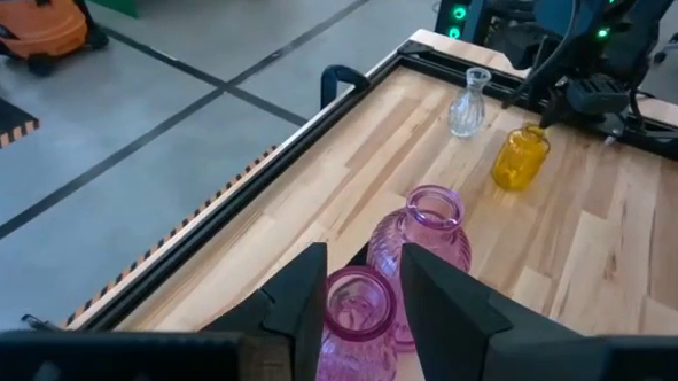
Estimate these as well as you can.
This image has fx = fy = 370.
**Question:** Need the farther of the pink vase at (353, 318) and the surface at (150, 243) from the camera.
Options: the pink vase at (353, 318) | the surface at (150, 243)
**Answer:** the surface at (150, 243)

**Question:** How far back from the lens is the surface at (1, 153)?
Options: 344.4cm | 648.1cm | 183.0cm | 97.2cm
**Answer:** 183.0cm

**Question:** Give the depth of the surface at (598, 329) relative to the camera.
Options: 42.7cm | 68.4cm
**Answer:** 42.7cm

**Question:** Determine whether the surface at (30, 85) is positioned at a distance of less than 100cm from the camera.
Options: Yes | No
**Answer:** No

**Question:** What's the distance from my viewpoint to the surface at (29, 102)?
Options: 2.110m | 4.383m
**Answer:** 2.110m

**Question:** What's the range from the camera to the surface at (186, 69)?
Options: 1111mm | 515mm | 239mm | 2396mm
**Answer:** 2396mm

